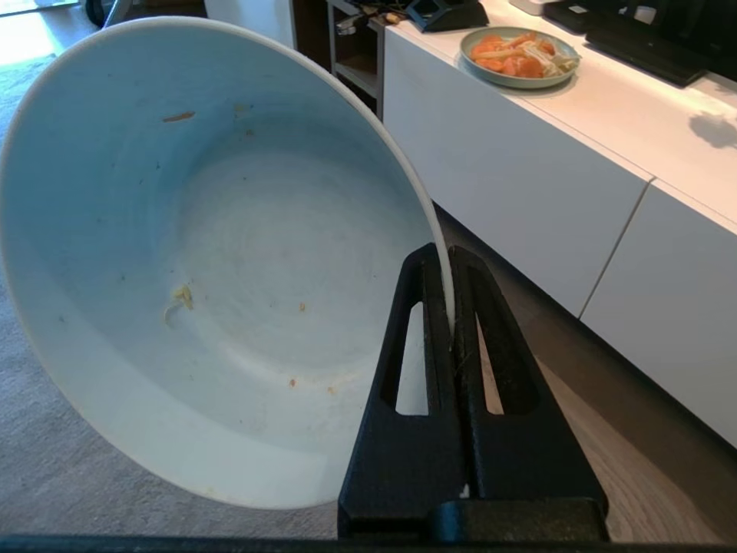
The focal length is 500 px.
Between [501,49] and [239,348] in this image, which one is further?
[501,49]

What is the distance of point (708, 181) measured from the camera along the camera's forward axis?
0.623 meters

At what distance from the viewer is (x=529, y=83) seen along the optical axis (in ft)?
2.464

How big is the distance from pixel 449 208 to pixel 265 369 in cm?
89.8

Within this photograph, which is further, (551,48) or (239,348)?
(551,48)

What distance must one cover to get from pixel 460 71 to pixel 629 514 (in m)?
0.770

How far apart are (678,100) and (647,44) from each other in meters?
0.159

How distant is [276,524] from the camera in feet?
2.458

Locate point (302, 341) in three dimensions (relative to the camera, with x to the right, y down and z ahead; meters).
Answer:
(-0.024, 0.024, 0.188)

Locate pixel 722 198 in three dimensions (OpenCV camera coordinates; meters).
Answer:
(0.454, -0.100, 0.599)

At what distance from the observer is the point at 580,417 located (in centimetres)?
85.1

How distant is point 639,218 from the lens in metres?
0.659

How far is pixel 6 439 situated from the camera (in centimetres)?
83.3

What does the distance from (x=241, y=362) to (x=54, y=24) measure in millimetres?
2268

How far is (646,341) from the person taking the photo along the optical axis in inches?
29.52

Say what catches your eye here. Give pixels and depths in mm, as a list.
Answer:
- dish (218, 262): 186 mm

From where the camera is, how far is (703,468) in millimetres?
785

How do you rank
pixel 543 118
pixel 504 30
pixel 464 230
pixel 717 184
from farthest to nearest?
pixel 464 230 > pixel 504 30 > pixel 543 118 > pixel 717 184
